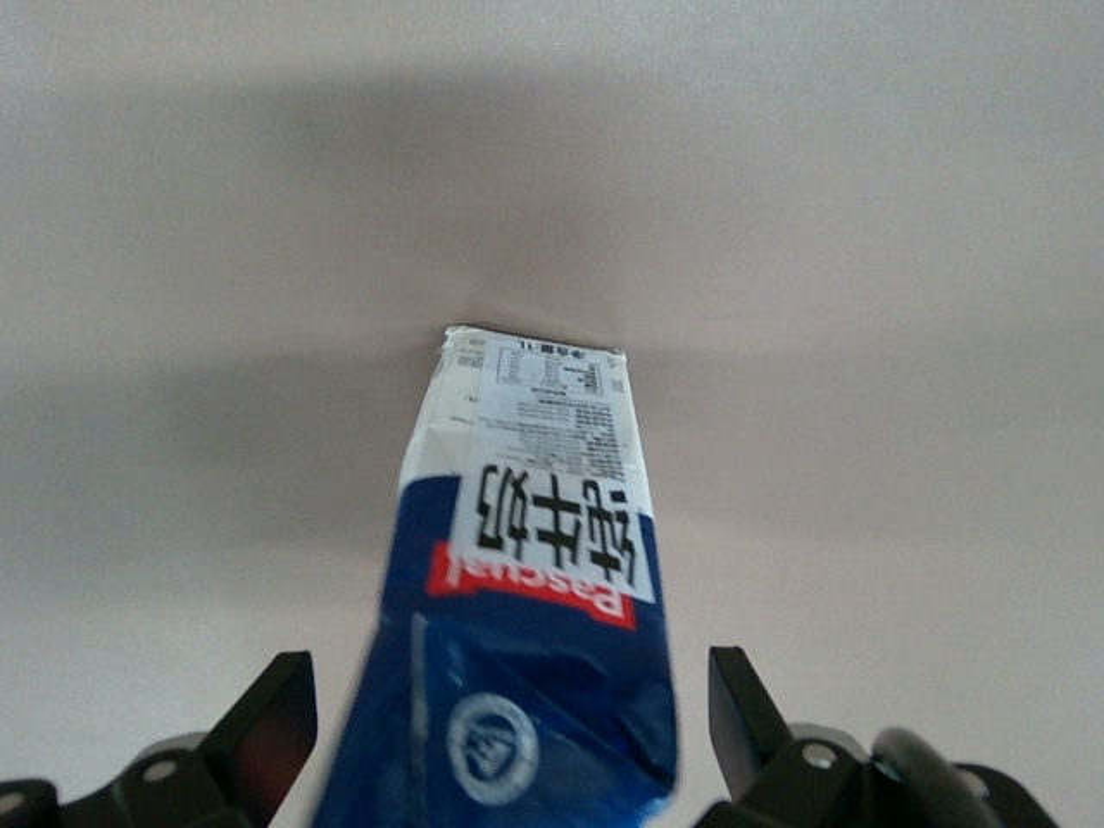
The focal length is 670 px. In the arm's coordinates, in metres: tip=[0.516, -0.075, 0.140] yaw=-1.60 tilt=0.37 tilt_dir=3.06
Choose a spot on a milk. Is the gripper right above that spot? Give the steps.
Milk: at (526, 589)
Going straight down, the gripper lands at: (534, 400)
Error right in the picture ≈ 0.004 m
Error up in the picture ≈ 0.024 m, ignoring height (the point only appears below the landing spot because of the viewpoint)
Picture right, in the arm's axes = (cos(yaw), sin(yaw)) = (cos(-1.60), sin(-1.60)) = (-0.029, -1.000)
Picture up, in the arm's axes = (-sin(yaw), cos(yaw)) = (1.000, -0.029)
Move = error right × picture right + error up × picture up = 0.004 × (-0.029, -1.000) + 0.024 × (1.000, -0.029) = (0.024, -0.005) m
New position = tip + move = (0.516, -0.075) + (0.024, -0.005) = (0.540, -0.080) m
Length of the move = √(0.024² + (-0.005)²) = 0.025 m
Lined up (within 0.02 m)? 0.025 ≥ 0.02, so no
